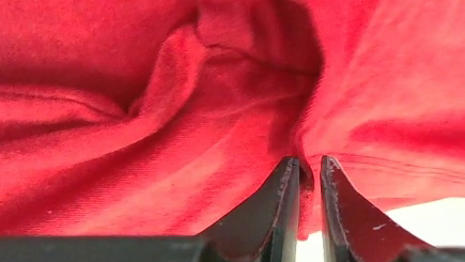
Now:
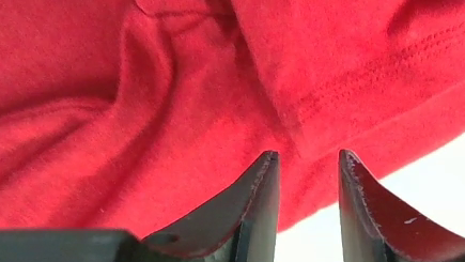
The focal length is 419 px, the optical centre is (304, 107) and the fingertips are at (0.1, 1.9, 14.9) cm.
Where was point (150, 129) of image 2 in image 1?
[141, 146]
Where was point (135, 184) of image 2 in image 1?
[99, 195]
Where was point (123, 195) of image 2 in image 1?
[83, 202]
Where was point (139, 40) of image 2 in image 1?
[177, 58]
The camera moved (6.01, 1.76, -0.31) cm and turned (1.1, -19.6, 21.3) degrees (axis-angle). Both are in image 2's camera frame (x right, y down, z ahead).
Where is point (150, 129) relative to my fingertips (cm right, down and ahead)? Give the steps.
Same point in image 1: (141, 146)
Lens distortion: small
Without the rotation = (141, 146) rotated by (-1.1, 19.6, -21.3) degrees = (313, 179)
Shift in x = 313 - 150 = 163 px
Pixels from centre = 313 - 304 = 9 px
Depth = (focal length · move right - pixels from centre · move ahead) / shift = (419 · 6.01 - 9 · (-0.31)) / 163 = (2518.19 - (-2.79)) / 163 = 2520.98 / 163 = 15.5 cm
Right of the camera = (x - centre x) · depth / focal length = (150 - 304) · 15.5 / 419 = -5.7 cm
Down from the camera = (y - centre y) · depth / focal length = (129 - 107) · 15.5 / 419 = 0.8 cm
From the fingertips = (right, down, depth) - fingertips = (-5.7, 0.8, 15.5) - (0.1, 1.9, 14.9) = (-5.8, -1.1, 0.6) cm
Would the fingertips close on that exact spot? no
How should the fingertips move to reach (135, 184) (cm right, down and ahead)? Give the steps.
Same point in image 1: (99, 195)
Lens distortion: small
Without the rotation = (99, 195) rotated by (-1.1, 19.6, -21.3) degrees = (295, 234)
Shift in x = 295 - 135 = 160 px
Pixels from centre = 295 - 304 = -9 px
Depth = (focal length · move right - pixels from centre · move ahead) / shift = (419 · 6.01 - (-9) · (-0.31)) / 160 = (2518.19 - 2.79) / 160 = 2515.4 / 160 = 15.7 cm
Right of the camera = (x - centre x) · depth / focal length = (135 - 304) · 15.7 / 419 = -6.3 cm
Down from the camera = (y - centre y) · depth / focal length = (184 - 107) · 15.7 / 419 = 2.9 cm
From the fingertips = (right, down, depth) - fingertips = (-6.3, 2.9, 15.7) - (0.1, 1.9, 14.9) = (-6.4, 1.0, 0.8) cm
Would the fingertips close on that exact spot? no
